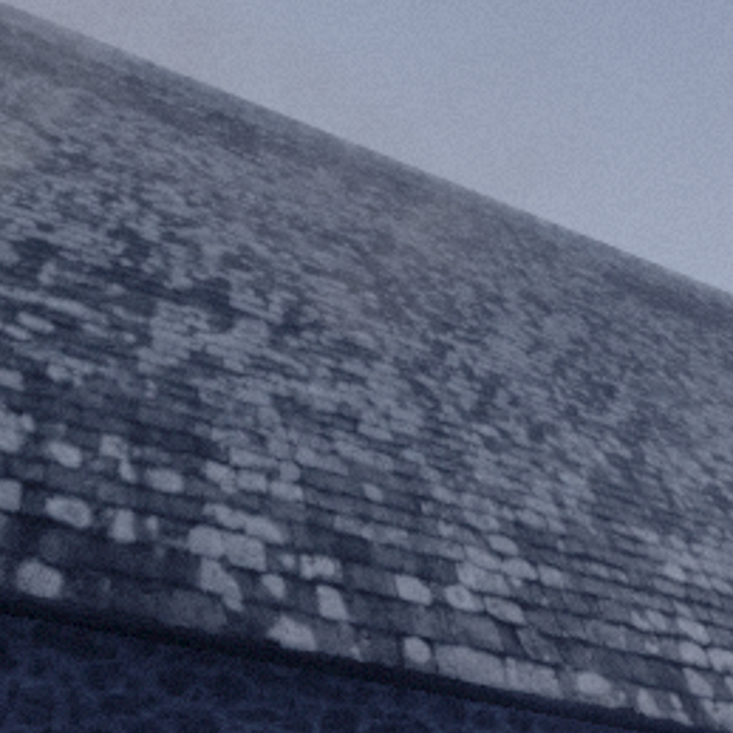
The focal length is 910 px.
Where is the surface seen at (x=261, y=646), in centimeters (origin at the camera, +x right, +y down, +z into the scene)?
(-83, 210, 707)

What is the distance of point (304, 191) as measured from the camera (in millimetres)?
12886

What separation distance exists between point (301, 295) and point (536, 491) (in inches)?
134

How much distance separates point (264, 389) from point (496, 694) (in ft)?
11.2

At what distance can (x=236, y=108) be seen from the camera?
13.5 metres

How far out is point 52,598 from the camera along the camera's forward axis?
6309 mm

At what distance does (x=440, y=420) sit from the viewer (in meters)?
10.3

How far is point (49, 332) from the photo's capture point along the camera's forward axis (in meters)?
8.08

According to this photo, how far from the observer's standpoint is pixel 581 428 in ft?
38.8

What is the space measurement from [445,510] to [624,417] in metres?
4.25

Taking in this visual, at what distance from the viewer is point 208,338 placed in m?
9.24

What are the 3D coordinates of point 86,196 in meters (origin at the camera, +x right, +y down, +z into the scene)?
(-3.24, -1.97, 9.99)

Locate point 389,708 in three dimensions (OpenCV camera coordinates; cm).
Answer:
(14, 277, 783)

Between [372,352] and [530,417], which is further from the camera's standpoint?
[530,417]

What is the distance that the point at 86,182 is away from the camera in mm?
10197

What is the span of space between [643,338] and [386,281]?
4984mm

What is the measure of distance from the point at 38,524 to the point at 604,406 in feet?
26.6

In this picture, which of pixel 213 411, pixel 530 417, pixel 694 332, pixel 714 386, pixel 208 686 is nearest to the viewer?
pixel 208 686

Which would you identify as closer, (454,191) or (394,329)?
(394,329)

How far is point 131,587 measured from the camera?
22.1 feet

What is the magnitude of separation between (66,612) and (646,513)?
284 inches

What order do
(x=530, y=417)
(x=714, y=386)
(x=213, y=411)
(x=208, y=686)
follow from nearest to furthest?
(x=208, y=686)
(x=213, y=411)
(x=530, y=417)
(x=714, y=386)

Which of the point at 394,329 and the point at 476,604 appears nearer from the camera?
the point at 476,604
